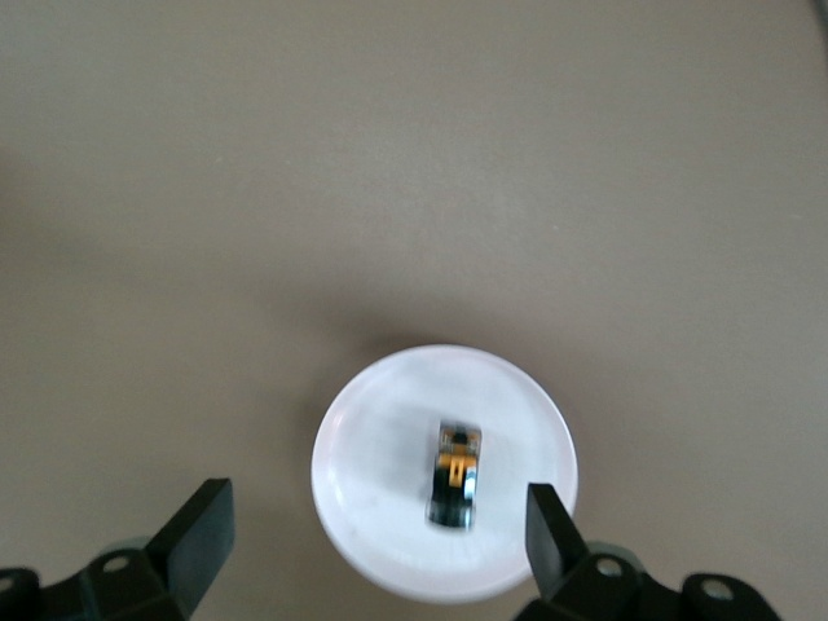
To grasp the plate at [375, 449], the jaws have to slide left.
The approach depth from the fingertips to the plate is about 18.8 cm.
